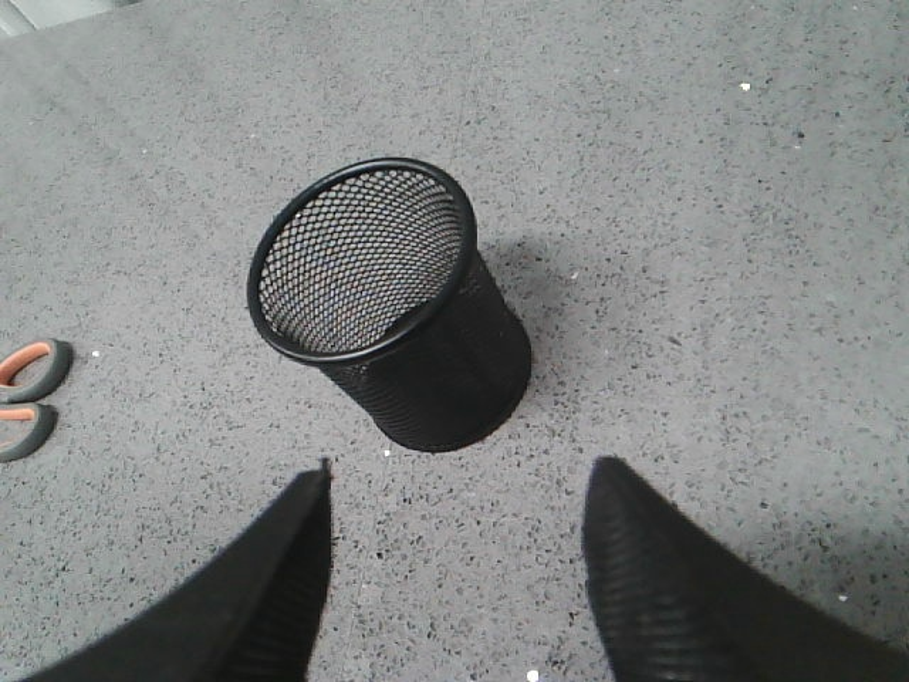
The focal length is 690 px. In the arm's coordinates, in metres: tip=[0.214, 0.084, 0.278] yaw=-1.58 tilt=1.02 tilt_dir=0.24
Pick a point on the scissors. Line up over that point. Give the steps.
Scissors: pixel (17, 397)
Going straight down, the gripper lands at: (639, 663)
Offset right in the picture ≈ -0.334 m
Offset up in the picture ≈ 0.171 m
Picture right, in the arm's axes = (cos(yaw), sin(yaw)) = (cos(-1.58), sin(-1.58)) = (-0.009, -1.000)
Picture up, in the arm's axes = (-sin(yaw), cos(yaw)) = (1.000, -0.009)
Move = offset right · picture right + offset up · picture up = -0.334 · (-0.009, -1.000) + 0.171 · (1.000, -0.009) = (0.174, 0.332) m
Target = tip + move = (0.214, 0.084) + (0.174, 0.332) = (0.388, 0.416) m
Distance to move = √(0.174² + 0.332²) = 0.375 m
Already lined up (within 0.02 m)? 0.375 ≥ 0.02, so no
